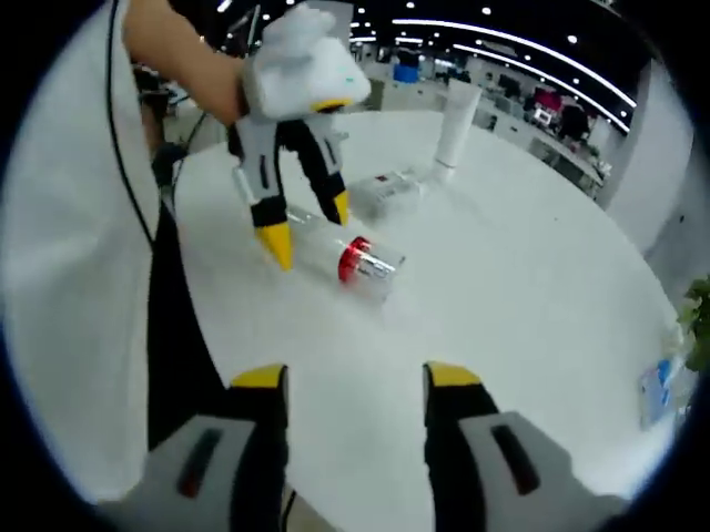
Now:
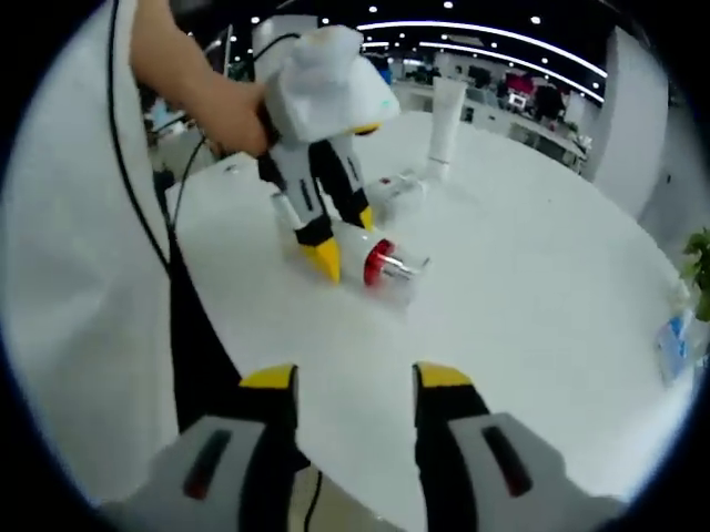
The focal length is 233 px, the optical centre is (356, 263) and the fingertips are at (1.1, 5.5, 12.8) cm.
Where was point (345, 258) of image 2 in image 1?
[317, 250]
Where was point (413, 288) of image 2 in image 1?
[389, 287]
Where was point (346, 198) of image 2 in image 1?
[321, 182]
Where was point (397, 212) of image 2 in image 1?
[390, 211]
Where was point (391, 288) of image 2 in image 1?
[366, 286]
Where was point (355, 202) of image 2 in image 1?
[330, 186]
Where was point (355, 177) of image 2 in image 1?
[332, 160]
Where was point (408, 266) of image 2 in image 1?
[384, 263]
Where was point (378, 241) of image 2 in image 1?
[356, 236]
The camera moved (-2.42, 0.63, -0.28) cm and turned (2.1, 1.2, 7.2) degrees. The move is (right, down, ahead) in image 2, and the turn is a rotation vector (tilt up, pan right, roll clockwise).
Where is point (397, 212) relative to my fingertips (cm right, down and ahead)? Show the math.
Same point in image 1: (390, 211)
Lens distortion: too large to triangulate
Estimated depth ~ 28.6 cm
Right of the camera ~ 5.2 cm
Down from the camera ~ -6.5 cm
Offset = (right, down, depth) - fingertips = (5.2, -6.5, 28.6) - (1.1, 5.5, 12.8) = (4.1, -12.0, 15.8) cm
Is that point where the fingertips would close? no
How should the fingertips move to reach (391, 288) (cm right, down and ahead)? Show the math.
Same point in image 1: (366, 286)
Lens distortion: small
Without the rotation = (366, 286) rotated by (-2.1, -1.2, -7.2) degrees = (365, 293)
Parallax in x = 365 - 391 = -26 px
Pixels from centre = 365 - 356 = 9 px
Depth = (focal length * move right - pixels from centre * move ahead) / parallax = (233 * (-2.42) - 9 * (-0.28)) / (-26) = (-563.86 - (-2.52)) / (-26) = -561.34 / (-26) = 21.6 cm
Right of the camera = (x - centre x) * depth / focal length = (391 - 356) * 21.6 / 233 = 3.2 cm
Down from the camera = (y - centre y) * depth / focal length = (288 - 263) * 21.6 / 233 = 2.3 cm
Offset = (right, down, depth) - fingertips = (3.2, 2.3, 21.6) - (1.1, 5.5, 12.8) = (2.1, -3.2, 8.8) cm
Is that point where the fingertips would close? no
